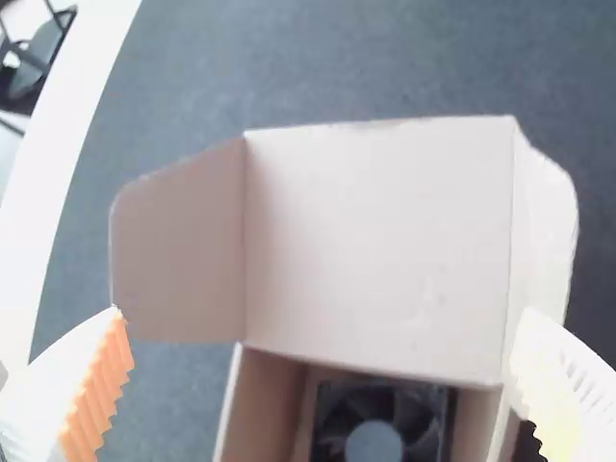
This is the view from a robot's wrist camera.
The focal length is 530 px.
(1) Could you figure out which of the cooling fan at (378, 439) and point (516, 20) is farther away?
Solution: point (516, 20)
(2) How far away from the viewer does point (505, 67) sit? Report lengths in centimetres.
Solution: roughly 39.1 centimetres
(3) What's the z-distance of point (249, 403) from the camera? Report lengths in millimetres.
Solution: roughly 331 millimetres
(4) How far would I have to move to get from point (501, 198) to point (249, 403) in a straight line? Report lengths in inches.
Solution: roughly 8.0 inches
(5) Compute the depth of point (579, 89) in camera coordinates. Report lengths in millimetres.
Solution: roughly 354 millimetres
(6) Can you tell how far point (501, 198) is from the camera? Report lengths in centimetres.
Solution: roughly 23.9 centimetres
